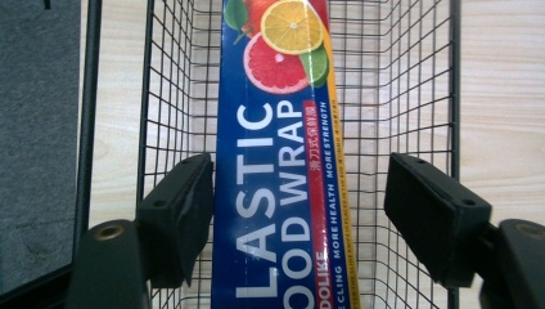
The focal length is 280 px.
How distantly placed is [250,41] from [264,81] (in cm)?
2.1

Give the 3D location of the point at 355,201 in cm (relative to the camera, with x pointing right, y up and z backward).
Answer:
(6.2, -3.5, -20.5)

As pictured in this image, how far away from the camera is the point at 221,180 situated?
92mm

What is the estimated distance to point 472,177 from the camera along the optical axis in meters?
0.210

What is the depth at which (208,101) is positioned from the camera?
201mm

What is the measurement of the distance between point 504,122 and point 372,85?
10.8cm

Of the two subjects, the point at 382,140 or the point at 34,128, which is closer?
the point at 382,140

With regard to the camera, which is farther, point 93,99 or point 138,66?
point 138,66

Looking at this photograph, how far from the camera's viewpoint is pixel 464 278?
0.214 feet

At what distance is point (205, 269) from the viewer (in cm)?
20.0

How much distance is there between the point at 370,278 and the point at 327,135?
14.8 cm

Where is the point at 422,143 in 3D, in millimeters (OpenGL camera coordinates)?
(114, 8, -209)

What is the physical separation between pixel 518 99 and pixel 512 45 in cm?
4.3

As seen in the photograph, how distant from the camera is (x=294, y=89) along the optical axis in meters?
0.112

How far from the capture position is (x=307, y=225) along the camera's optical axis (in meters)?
0.095

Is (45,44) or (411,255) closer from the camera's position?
(411,255)

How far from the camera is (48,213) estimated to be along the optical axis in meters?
0.810

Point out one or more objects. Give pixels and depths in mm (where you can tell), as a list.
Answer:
- black wire basket (399, 97)
- plastic wrap box (283, 155): 103 mm
